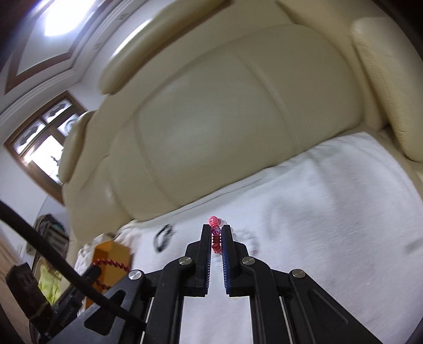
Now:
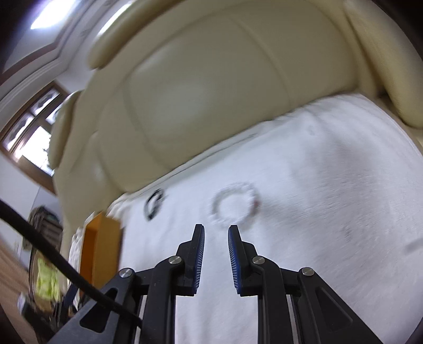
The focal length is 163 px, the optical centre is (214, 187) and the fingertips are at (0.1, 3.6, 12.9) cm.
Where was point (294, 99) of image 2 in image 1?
[298, 145]
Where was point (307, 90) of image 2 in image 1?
[312, 134]
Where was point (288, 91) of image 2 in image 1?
[292, 137]
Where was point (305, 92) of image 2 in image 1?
[310, 135]
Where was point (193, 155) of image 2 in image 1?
[201, 196]
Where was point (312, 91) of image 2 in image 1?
[316, 134]
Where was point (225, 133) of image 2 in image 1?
[231, 177]
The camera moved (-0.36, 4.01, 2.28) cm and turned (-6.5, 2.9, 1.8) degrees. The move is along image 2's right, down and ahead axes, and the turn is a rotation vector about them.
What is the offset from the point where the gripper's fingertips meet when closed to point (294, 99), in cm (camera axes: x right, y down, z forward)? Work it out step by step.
Match in image 1: (298, 145)
Lens distortion: too large to triangulate
Estimated depth ≈ 21.4 cm
Right of the camera ≈ 13.0 cm
Down from the camera ≈ -14.2 cm
Offset = (right, down, depth) - fingertips = (13.0, -14.2, 21.4) - (0.1, 3.6, 12.9) = (12.9, -17.8, 8.5) cm
Would the fingertips close on that exact spot? no
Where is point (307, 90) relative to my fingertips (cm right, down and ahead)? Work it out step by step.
Match in image 1: (312, 134)
Lens distortion: too large to triangulate
Estimated depth ≈ 20.1 cm
Right of the camera ≈ 15.4 cm
Down from the camera ≈ -15.8 cm
Offset = (right, down, depth) - fingertips = (15.4, -15.8, 20.1) - (0.1, 3.6, 12.9) = (15.3, -19.4, 7.2) cm
Would the fingertips close on that exact spot? no
